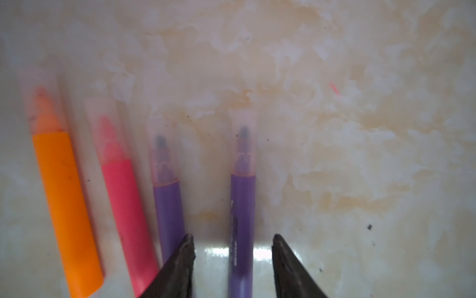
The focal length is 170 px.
- If the pink pen at (x=101, y=111) slid into the translucent pen cap at (x=243, y=116), which way would the translucent pen cap at (x=243, y=116) get knocked from the camera's view, right or left? Answer in JSON.
- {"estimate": "right"}
- The arm nudges the translucent pen cap at (x=243, y=116) directly toward the orange pen at (x=38, y=83). In which image direction does the translucent pen cap at (x=243, y=116) move, left or right? Answer in JSON.
- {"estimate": "left"}
